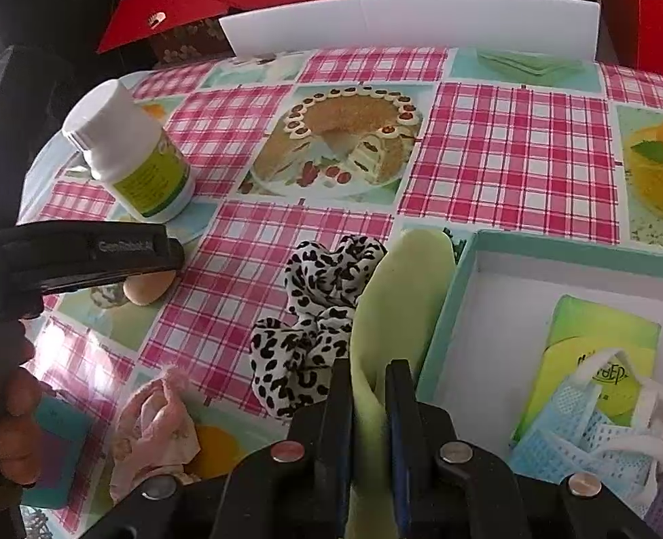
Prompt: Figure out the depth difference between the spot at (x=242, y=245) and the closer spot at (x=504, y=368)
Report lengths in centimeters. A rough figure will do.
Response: My estimate is 9 centimetres.

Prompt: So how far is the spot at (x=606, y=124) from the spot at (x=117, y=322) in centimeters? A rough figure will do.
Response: approx 35 centimetres

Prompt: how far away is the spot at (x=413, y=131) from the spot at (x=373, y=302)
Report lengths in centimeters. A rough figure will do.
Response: Just about 16 centimetres.

